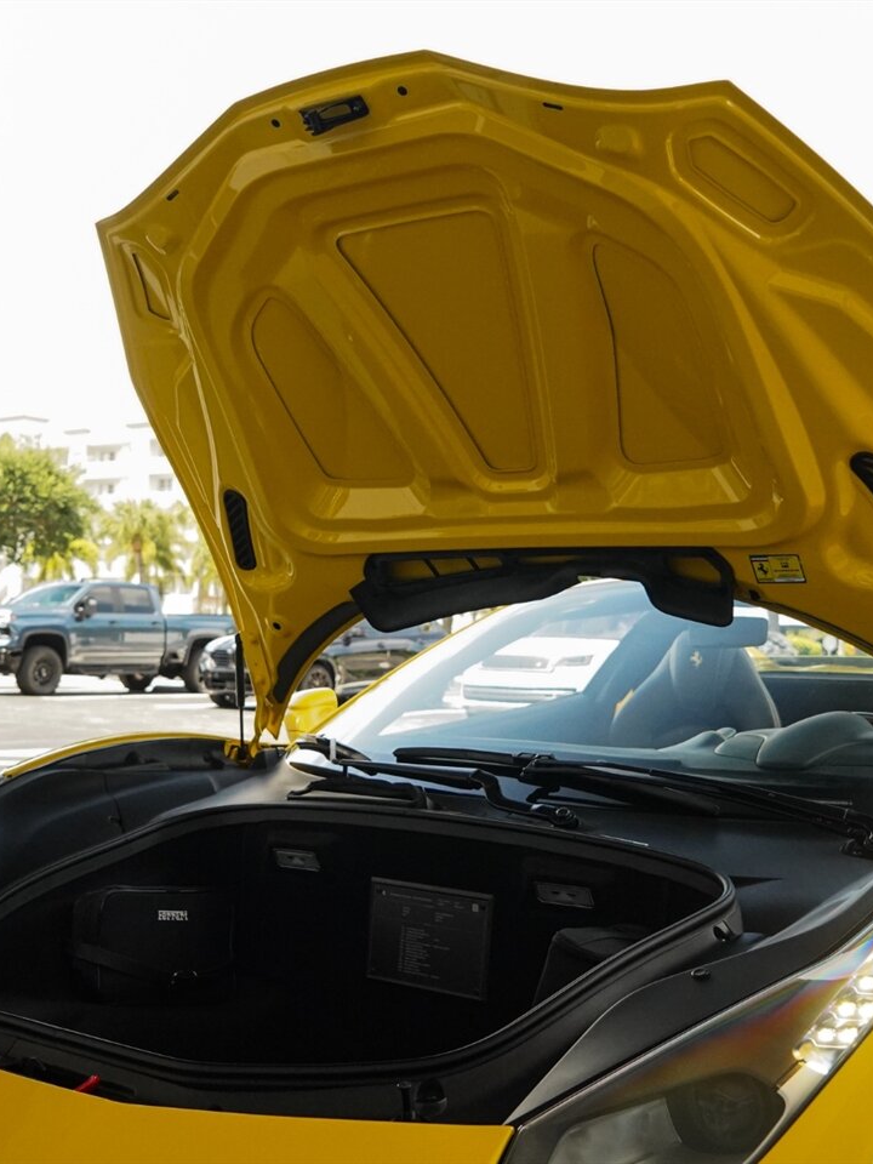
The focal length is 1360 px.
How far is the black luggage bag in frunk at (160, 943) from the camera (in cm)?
257.6
